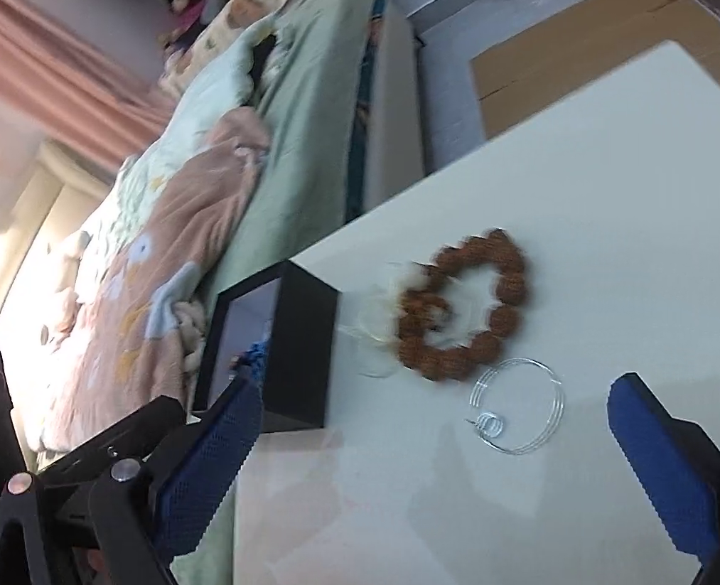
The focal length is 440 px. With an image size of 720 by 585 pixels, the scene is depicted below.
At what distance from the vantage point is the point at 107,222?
137.1 cm

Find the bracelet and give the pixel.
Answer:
(469, 306)

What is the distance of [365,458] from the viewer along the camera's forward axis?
10.56 inches

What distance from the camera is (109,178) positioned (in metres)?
2.279

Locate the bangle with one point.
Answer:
(515, 416)

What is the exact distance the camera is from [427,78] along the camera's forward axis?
1354 mm

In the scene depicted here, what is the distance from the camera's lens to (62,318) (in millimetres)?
1397

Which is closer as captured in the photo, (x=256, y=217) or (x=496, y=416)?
(x=496, y=416)

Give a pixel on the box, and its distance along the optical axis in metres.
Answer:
(284, 342), 0.302 metres

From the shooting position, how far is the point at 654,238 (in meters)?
0.185

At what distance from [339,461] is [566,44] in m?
1.154

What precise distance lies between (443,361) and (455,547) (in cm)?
10.5

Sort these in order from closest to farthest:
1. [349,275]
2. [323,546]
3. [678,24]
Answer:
1. [323,546]
2. [349,275]
3. [678,24]

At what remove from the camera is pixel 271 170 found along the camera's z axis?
0.640 meters

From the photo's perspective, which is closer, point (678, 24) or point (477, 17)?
point (678, 24)

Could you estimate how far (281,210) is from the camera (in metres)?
0.564

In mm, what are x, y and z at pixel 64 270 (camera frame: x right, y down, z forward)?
(-1178, -54, 1436)

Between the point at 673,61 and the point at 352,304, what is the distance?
0.983 ft

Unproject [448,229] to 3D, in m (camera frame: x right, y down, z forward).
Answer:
(0.062, -0.045, 0.303)

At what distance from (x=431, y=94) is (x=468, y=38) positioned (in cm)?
27.6
